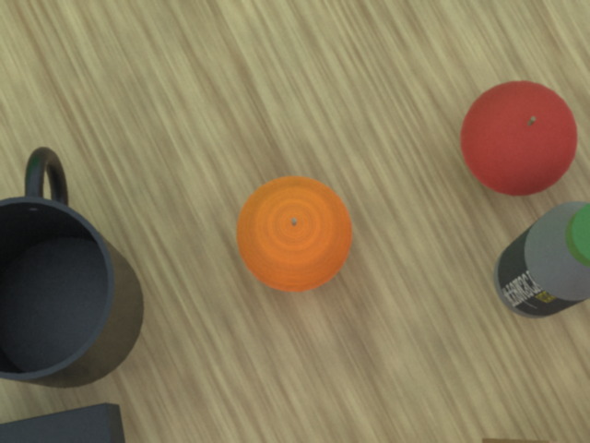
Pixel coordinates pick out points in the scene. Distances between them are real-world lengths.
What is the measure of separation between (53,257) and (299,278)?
153 mm

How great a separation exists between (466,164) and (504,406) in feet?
0.46

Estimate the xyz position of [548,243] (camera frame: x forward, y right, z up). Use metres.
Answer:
(0.527, 0.123, -0.010)

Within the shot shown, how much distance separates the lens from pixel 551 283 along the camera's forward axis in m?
0.54

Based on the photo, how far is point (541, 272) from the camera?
0.54 meters

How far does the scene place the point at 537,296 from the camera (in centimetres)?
57.2

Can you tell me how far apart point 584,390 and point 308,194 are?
0.654 feet

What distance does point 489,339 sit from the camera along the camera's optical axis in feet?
2.10

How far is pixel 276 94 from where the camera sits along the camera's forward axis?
667 millimetres

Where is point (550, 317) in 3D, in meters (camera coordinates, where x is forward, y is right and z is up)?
(0.641, 0.150, -0.057)

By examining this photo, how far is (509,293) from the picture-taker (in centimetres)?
61.6

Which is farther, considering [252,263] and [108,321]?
[252,263]

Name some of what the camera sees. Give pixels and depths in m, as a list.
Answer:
- mug [61,288]: 0.641 m

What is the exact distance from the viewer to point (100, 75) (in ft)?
2.20

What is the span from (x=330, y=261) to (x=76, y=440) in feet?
0.55

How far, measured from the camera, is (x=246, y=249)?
603mm

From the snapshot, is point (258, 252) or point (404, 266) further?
point (404, 266)
